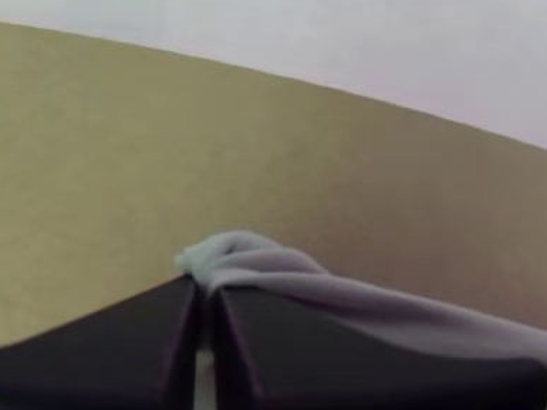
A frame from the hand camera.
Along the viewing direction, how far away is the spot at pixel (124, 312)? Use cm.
7.5
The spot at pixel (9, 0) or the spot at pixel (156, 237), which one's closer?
spot at pixel (156, 237)
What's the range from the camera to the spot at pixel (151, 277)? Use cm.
20.8
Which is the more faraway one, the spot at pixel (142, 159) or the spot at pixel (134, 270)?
spot at pixel (142, 159)
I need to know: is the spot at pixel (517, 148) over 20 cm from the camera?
Yep.
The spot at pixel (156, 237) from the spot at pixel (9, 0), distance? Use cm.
20.2
